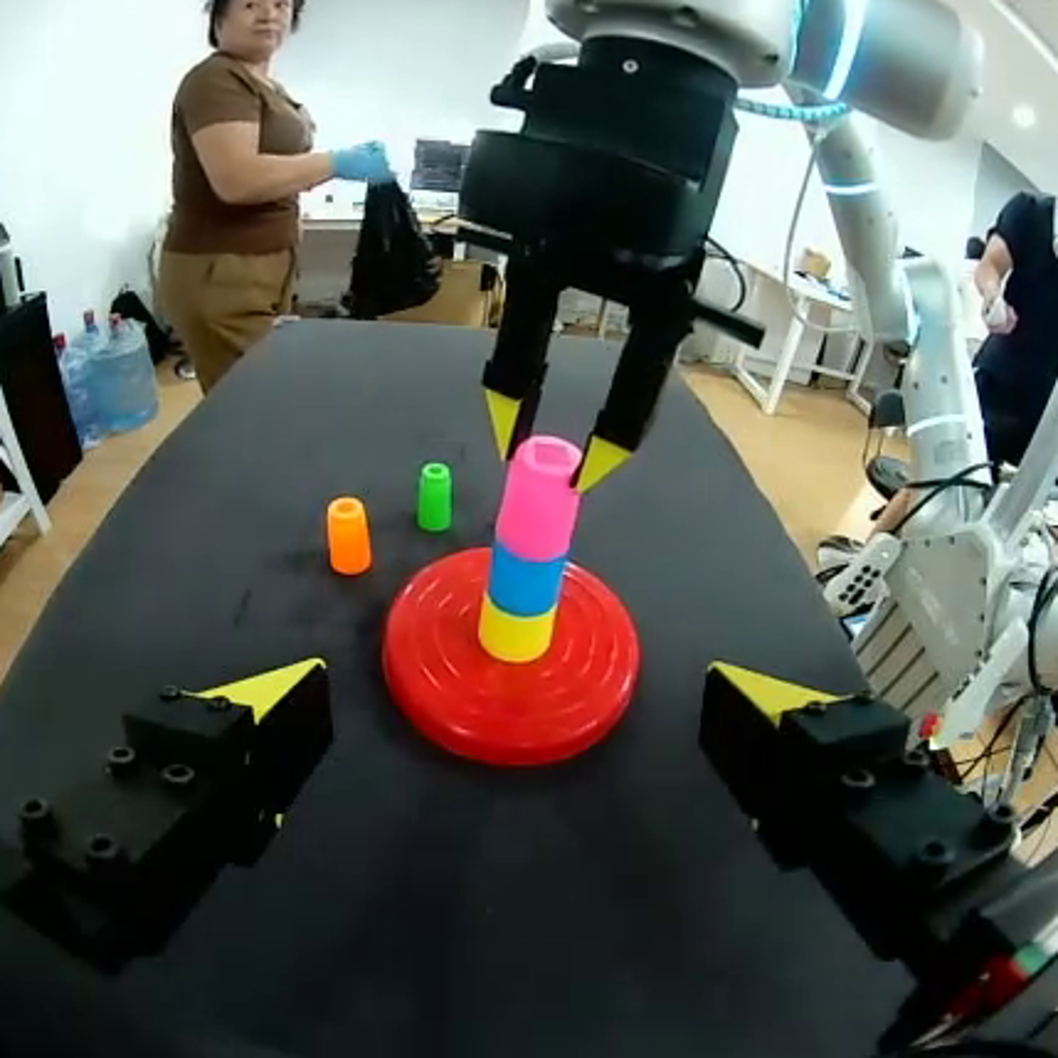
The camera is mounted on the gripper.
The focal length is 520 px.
Between the pink cylinder at [536, 519] and the orange cylinder at [346, 516], the one more in the foreground is the pink cylinder.
Physically, the pink cylinder at [536, 519] is about 6.2 centimetres in length.
The true width of the pink cylinder at [536, 519] is 3.7 centimetres.
In camera coordinates, the green cylinder at [432, 479] has a depth of 41.2 centimetres.
